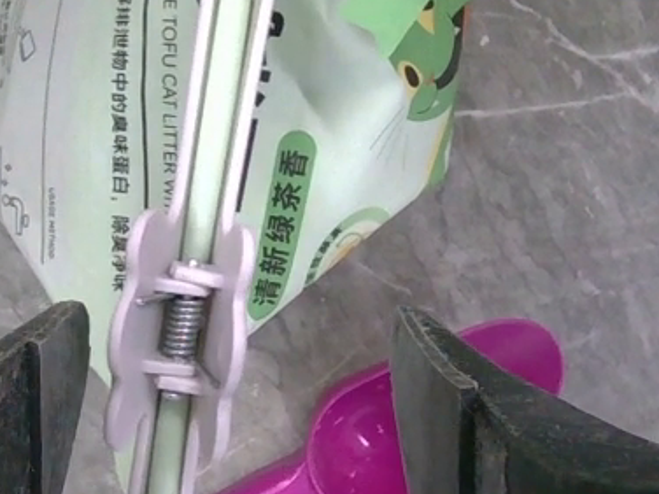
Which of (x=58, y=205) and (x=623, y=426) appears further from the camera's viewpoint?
(x=623, y=426)

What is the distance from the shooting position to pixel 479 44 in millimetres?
363

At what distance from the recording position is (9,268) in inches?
12.23

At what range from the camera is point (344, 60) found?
0.715 feet

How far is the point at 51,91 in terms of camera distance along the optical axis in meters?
0.202

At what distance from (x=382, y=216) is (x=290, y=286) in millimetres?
39

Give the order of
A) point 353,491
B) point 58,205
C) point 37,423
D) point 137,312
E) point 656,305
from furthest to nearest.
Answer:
point 656,305 > point 353,491 > point 58,205 > point 137,312 > point 37,423

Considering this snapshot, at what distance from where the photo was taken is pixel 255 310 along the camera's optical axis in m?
0.228

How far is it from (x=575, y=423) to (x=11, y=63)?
191 millimetres

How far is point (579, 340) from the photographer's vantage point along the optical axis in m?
0.407

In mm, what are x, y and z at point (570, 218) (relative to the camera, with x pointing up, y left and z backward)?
(15, -120, -394)

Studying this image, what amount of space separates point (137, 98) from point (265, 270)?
2.63 inches

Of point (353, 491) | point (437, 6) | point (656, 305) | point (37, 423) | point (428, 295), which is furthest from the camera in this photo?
point (656, 305)

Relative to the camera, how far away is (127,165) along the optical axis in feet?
0.629

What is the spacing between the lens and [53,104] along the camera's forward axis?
20.2cm

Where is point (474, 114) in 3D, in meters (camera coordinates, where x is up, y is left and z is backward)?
(0.063, -0.068, -0.368)

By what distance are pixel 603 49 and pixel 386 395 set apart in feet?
0.661

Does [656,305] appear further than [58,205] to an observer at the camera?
Yes

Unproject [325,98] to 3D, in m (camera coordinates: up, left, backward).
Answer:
(0.044, 0.002, -0.225)

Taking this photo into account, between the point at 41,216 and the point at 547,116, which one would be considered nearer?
the point at 41,216

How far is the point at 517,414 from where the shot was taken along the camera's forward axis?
9.4 cm

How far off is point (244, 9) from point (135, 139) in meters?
0.059

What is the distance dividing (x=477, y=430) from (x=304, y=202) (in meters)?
0.145
